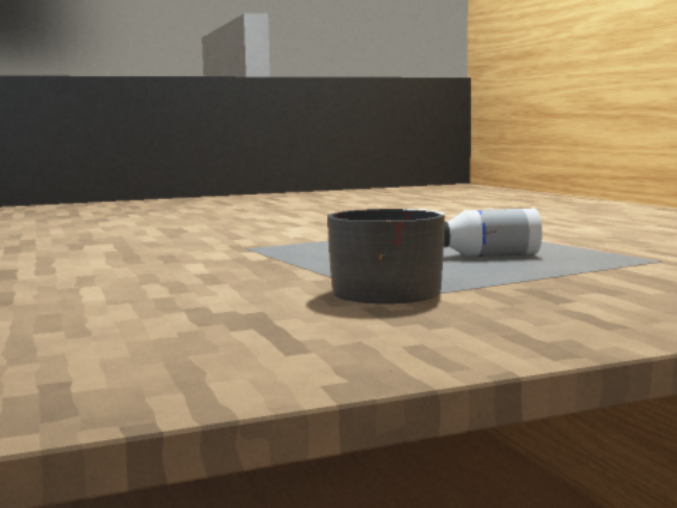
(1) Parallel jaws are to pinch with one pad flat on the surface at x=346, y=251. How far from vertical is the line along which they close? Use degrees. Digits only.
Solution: 87
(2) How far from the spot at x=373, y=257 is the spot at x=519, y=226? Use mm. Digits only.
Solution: 279
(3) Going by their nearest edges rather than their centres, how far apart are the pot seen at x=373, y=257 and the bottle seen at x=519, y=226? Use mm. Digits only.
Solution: 129
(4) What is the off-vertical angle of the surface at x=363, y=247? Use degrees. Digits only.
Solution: 2
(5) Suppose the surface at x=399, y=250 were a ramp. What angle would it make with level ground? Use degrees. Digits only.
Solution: 88
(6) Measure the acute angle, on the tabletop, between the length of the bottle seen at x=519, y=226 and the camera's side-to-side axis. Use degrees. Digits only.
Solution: 6
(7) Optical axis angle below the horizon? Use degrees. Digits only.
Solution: 9
